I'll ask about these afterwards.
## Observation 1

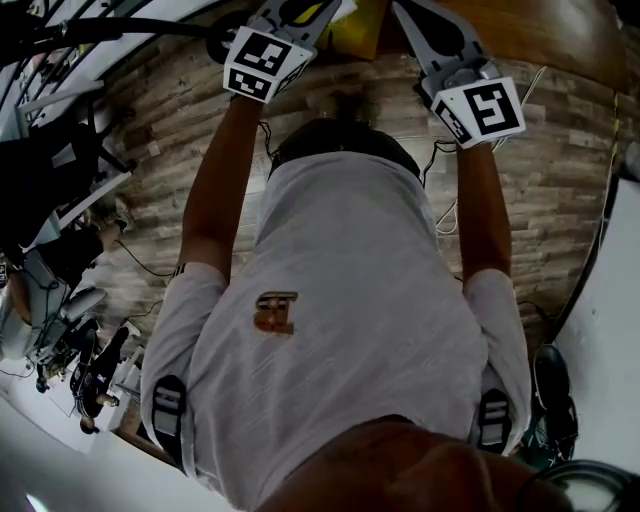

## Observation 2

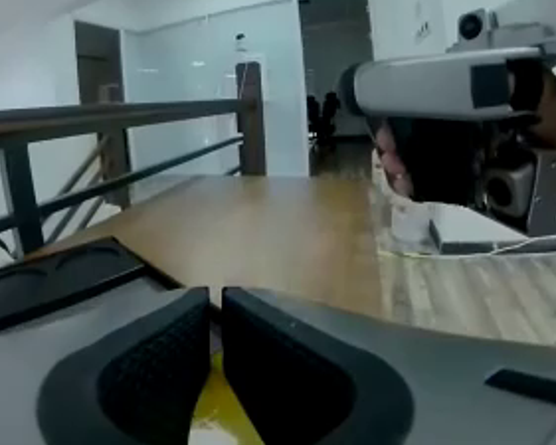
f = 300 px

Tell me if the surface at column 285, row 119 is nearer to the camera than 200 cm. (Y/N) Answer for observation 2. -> N.
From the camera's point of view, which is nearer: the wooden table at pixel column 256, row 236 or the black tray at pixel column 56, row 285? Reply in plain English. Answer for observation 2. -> The black tray sits closer.
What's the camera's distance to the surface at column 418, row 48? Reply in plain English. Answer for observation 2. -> About 247 cm.
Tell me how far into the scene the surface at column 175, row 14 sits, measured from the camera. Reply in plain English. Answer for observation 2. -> It's roughly 403 cm from the lens.
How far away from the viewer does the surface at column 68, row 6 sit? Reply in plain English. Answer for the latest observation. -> 227 cm, roughly.
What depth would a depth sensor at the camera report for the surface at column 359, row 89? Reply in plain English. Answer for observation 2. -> Close to 13 cm.
